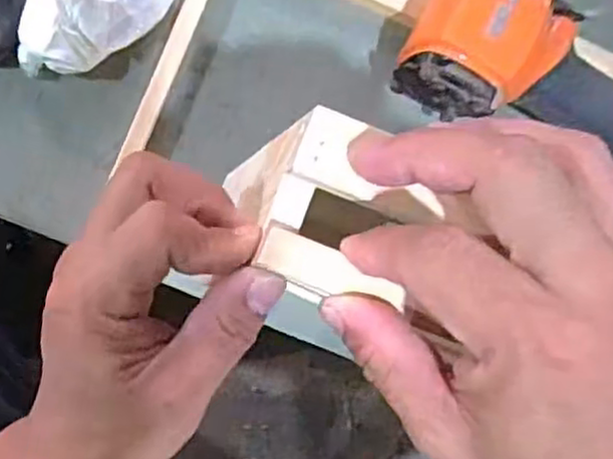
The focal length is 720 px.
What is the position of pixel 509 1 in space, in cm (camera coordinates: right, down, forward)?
(10.4, -12.1, 43.1)

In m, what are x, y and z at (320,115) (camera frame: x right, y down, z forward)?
(0.003, -0.039, 0.263)

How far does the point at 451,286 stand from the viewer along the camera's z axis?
22.1cm

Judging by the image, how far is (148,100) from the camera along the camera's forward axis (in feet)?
1.432

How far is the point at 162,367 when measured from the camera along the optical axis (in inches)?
10.08

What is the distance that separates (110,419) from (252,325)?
0.063 meters

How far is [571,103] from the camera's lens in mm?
461

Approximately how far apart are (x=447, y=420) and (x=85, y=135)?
291 mm

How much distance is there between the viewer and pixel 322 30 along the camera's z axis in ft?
1.575

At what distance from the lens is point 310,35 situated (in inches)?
18.82

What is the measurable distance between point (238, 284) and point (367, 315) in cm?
4.6

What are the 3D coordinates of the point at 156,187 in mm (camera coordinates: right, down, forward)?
(-56, -15, 265)

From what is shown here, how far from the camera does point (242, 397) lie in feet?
3.083

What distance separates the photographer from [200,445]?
91.6 centimetres

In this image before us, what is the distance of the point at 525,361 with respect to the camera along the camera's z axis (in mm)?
208
